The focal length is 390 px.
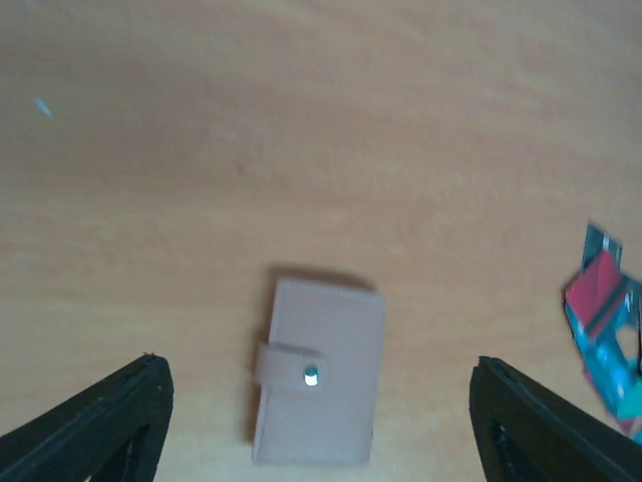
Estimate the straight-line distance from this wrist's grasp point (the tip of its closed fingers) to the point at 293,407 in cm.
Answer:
15.9

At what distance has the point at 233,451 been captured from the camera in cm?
22.5

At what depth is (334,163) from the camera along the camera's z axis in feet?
0.91

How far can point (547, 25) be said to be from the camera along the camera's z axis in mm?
404

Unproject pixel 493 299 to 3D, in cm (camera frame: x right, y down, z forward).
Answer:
(14.4, 5.1, 32.2)

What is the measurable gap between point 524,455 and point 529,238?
0.32 meters

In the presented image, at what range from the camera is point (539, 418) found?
2.56 inches

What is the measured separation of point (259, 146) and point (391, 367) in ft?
0.58

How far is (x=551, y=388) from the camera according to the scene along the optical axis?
33.5 cm

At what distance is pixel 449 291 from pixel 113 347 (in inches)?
9.18

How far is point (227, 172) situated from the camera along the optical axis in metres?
0.25

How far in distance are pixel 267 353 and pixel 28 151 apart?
16.9 cm

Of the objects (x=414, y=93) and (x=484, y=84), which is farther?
(x=484, y=84)

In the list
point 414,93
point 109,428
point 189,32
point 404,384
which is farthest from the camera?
point 414,93

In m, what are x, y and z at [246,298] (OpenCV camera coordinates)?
(-0.044, 0.037, 0.240)

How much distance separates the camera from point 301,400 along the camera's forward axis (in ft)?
0.79

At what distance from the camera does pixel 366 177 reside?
0.29 meters

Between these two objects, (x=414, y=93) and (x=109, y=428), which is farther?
(x=414, y=93)

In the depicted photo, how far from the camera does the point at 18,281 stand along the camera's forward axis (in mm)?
195

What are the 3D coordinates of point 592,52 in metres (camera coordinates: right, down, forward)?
(0.304, -0.205, 0.431)

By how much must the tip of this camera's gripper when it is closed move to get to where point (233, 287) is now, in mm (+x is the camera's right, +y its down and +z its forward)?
(-52, -4, 142)

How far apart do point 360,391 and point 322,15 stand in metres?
0.27

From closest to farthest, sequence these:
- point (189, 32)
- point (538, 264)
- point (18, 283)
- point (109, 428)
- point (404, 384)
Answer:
point (109, 428)
point (18, 283)
point (189, 32)
point (404, 384)
point (538, 264)

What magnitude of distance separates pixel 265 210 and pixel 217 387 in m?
0.11

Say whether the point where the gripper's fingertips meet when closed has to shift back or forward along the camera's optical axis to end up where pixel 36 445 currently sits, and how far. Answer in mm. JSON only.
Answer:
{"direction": "back", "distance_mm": 39}

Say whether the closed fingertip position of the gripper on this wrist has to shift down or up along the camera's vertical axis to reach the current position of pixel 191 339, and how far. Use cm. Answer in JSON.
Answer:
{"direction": "down", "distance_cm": 2.4}

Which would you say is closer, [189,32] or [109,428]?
[109,428]
